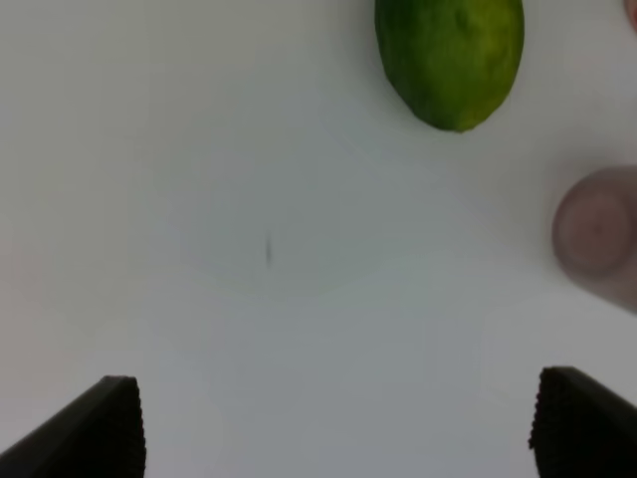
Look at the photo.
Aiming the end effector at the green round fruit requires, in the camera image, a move up.
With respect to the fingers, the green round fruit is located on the right.
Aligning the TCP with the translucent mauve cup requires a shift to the right.
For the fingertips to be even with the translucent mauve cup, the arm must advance 14.3 centimetres.
